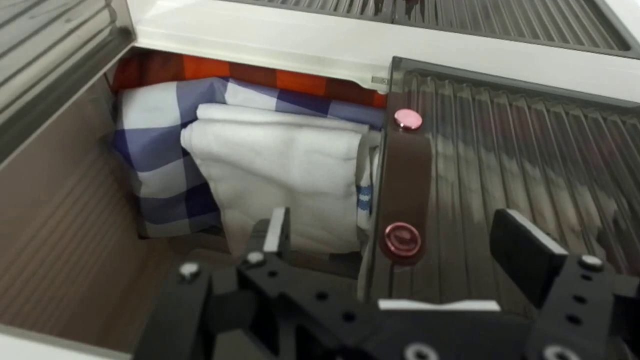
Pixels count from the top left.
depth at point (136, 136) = 29 centimetres.
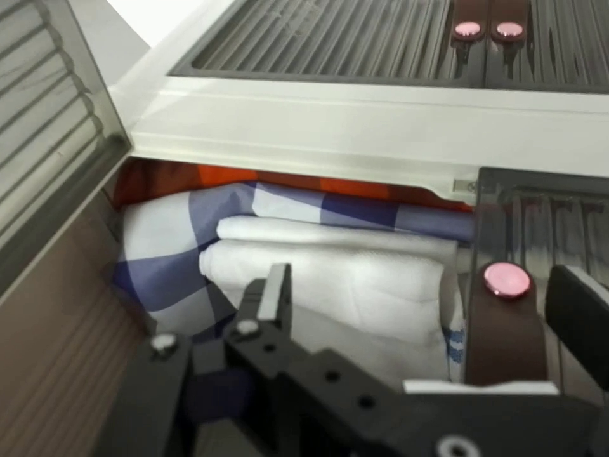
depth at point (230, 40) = 33 centimetres.
